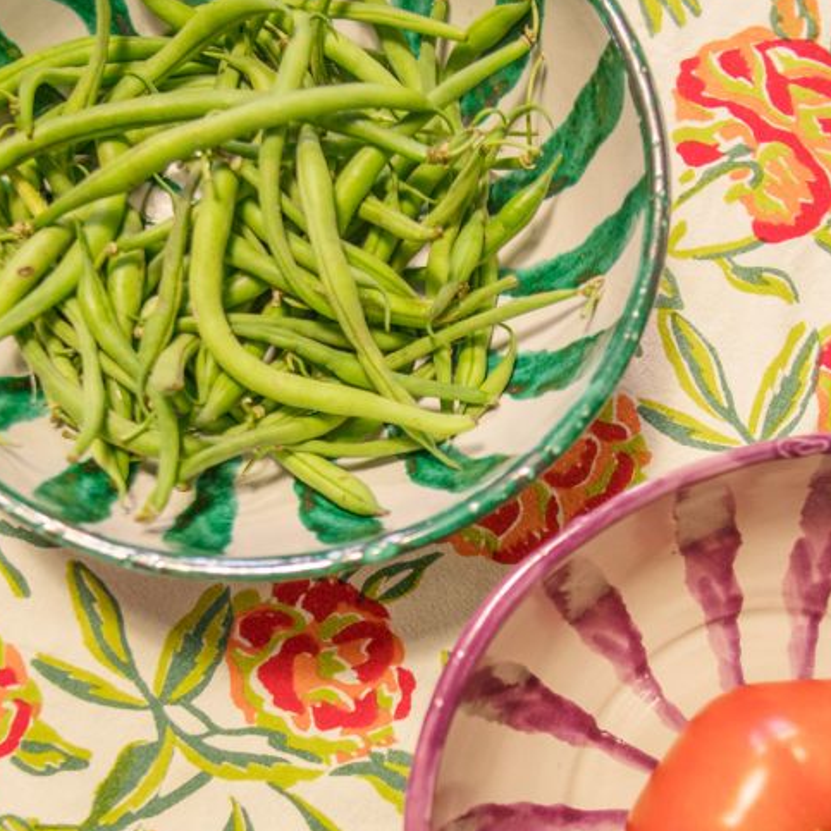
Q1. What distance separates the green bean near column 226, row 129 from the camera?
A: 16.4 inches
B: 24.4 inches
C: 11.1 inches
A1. A

